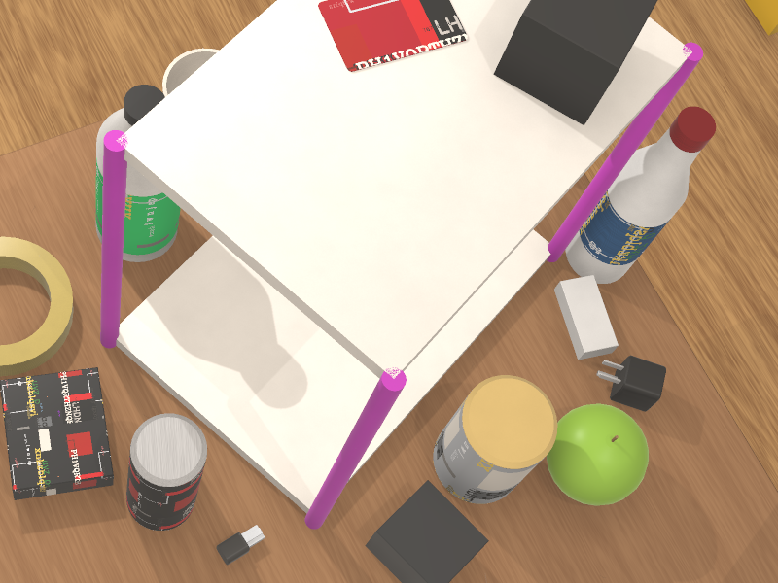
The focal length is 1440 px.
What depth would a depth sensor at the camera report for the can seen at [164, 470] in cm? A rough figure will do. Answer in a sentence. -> The can seen at [164, 470] lies at roughly 99 cm from the camera.
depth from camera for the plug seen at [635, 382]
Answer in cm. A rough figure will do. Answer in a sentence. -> The estimated depth of the plug seen at [635, 382] from the camera is 119 cm.
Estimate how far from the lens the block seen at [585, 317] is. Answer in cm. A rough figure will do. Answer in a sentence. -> Measured from the camera, the block seen at [585, 317] is 123 cm away.
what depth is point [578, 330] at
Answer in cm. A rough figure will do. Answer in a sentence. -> From the viewpoint of this photo, point [578, 330] is 122 cm away.
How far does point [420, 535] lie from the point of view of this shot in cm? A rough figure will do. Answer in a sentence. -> From the lens, point [420, 535] is about 109 cm away.
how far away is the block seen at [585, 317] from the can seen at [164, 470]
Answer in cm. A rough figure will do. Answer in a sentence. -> The can seen at [164, 470] and the block seen at [585, 317] are 41 cm apart.
